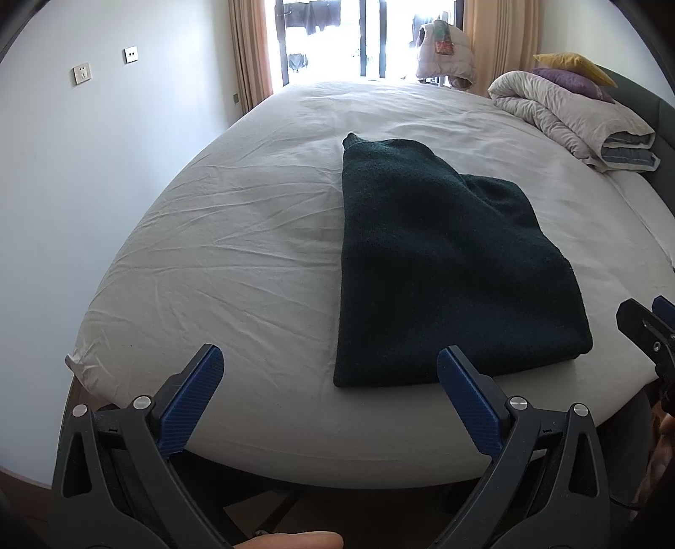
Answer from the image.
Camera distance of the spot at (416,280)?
0.174m
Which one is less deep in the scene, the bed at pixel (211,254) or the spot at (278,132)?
the bed at pixel (211,254)
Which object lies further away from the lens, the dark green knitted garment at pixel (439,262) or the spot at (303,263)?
the spot at (303,263)
